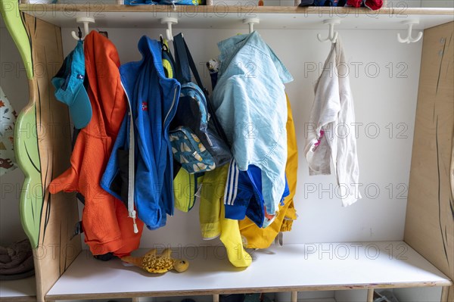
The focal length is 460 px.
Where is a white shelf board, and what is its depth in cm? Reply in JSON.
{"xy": [237, 17], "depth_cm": 111.6}
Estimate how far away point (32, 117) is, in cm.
106.6
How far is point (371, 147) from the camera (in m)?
1.347
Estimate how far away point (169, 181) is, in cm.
113.3
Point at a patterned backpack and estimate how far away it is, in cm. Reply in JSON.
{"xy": [195, 119], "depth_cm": 108.1}
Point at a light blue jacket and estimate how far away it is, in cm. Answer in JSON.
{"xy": [253, 109], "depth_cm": 108.1}
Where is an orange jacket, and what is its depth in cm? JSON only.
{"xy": [97, 154], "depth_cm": 110.3}
